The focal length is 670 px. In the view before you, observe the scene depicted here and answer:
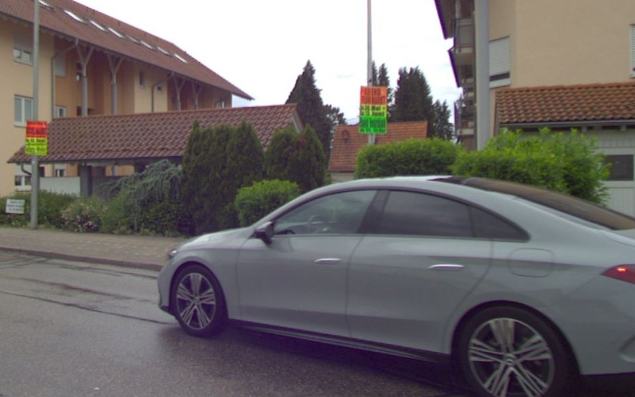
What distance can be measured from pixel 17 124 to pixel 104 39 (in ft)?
29.1

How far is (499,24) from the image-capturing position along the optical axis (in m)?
19.8

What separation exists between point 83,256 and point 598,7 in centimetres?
1482

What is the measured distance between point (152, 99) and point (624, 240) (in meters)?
38.1

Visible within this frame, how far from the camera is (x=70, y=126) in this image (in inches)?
827

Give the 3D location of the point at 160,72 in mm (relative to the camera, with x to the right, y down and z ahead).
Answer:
(-9950, -7752, 41105)

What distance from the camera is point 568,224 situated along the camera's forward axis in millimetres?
4316

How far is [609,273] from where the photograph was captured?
4060 millimetres

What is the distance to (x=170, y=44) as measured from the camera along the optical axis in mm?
54601

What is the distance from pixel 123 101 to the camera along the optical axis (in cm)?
3775

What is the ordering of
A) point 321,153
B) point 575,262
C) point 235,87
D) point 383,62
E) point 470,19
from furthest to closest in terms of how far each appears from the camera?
1. point 383,62
2. point 235,87
3. point 470,19
4. point 321,153
5. point 575,262

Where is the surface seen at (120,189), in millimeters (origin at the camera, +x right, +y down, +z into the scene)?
(-5514, -231, 18020)

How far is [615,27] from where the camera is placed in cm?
1882

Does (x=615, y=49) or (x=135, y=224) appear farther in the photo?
(x=615, y=49)

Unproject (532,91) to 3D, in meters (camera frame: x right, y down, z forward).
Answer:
(4.77, -2.39, 16.19)

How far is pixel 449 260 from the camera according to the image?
460 cm

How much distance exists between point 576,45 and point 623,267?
16.4 meters

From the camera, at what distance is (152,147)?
18.7 m

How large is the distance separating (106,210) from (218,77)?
38165 millimetres

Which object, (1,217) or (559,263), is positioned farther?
(1,217)

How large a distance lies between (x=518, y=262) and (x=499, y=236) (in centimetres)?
22

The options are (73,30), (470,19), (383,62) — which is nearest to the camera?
(470,19)
